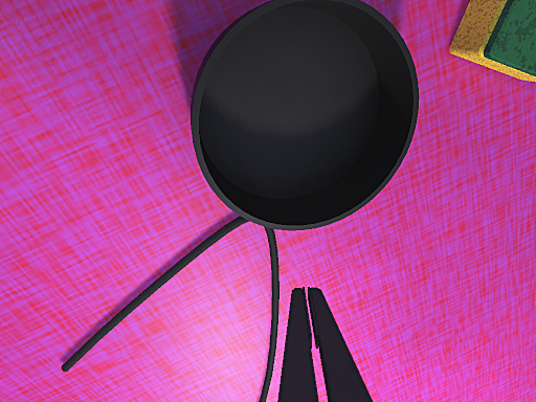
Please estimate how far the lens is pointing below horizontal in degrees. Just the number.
61
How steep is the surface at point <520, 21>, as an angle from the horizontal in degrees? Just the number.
0
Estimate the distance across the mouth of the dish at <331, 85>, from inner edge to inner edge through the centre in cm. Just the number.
10
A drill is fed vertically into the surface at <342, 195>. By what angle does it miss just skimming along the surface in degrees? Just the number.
3
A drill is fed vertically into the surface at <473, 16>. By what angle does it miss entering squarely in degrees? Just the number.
90
